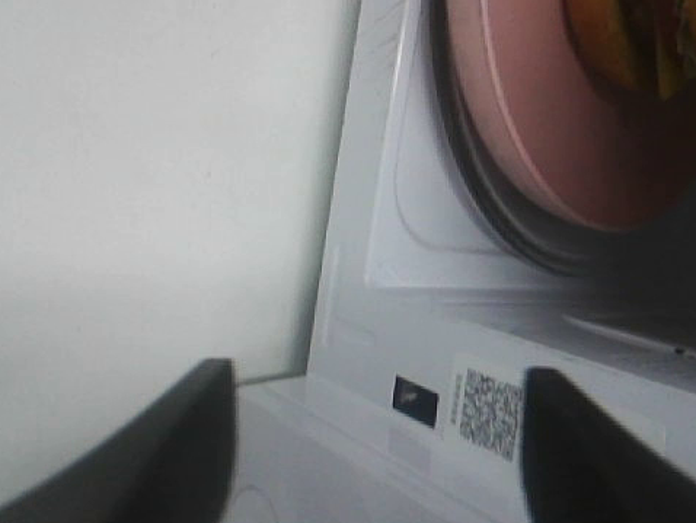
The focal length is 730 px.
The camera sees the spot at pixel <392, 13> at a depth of 26.6 cm.
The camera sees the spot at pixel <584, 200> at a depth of 30.5 cm.
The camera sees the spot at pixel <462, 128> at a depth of 28.8 cm.
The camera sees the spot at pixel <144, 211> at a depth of 26.7 cm.
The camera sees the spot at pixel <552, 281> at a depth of 34.1 cm.
